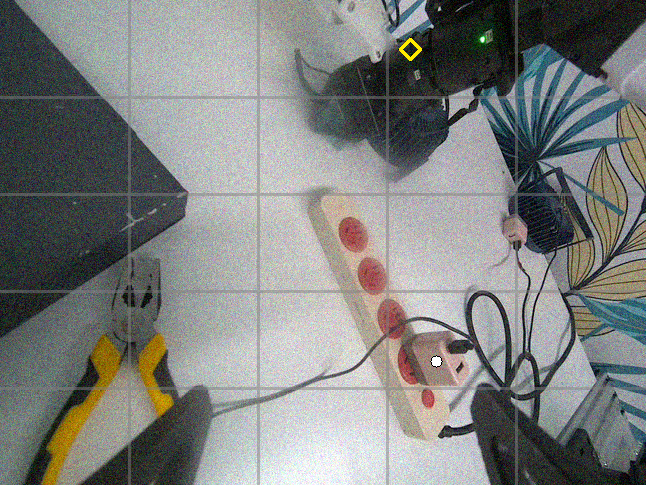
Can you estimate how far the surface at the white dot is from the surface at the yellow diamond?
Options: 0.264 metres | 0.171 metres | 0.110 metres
0.264 metres
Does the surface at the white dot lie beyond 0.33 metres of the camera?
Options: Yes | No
No
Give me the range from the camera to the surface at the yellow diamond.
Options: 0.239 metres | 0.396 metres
0.239 metres
